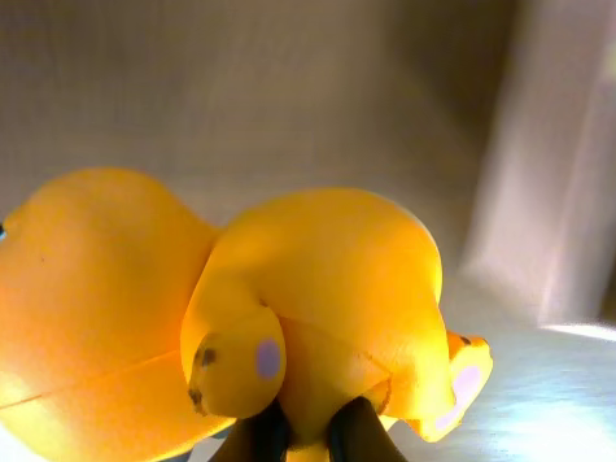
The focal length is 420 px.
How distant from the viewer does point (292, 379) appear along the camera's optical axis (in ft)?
0.248

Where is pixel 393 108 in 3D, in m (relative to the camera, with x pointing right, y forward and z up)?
(0.052, 0.255, 0.074)

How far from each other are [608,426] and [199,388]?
1.034 feet

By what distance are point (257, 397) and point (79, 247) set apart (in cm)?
5.4

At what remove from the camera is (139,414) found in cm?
9.2

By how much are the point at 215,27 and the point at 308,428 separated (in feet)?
0.808

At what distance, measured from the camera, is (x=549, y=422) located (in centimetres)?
27.5

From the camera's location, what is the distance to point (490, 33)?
247 millimetres

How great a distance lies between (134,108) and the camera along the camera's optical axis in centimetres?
26.3

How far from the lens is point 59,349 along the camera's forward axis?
0.090m

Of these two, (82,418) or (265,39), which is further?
(265,39)

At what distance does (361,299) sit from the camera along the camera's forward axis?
0.081 metres

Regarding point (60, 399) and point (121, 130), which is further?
point (121, 130)

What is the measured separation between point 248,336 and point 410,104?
21.8 cm

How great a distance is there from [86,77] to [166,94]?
0.052m

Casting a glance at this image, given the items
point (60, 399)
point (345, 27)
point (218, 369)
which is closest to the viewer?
point (218, 369)

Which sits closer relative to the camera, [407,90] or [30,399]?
[30,399]

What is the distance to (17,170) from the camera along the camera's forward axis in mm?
271

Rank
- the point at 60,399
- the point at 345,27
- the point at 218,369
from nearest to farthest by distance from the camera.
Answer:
the point at 218,369 → the point at 60,399 → the point at 345,27

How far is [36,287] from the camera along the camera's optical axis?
0.299ft

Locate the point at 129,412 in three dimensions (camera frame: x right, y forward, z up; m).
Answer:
(-0.039, 0.092, -0.040)

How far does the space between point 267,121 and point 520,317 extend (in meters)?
0.203

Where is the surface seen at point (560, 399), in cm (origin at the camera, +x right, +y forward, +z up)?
(16.6, 27.2, -11.1)
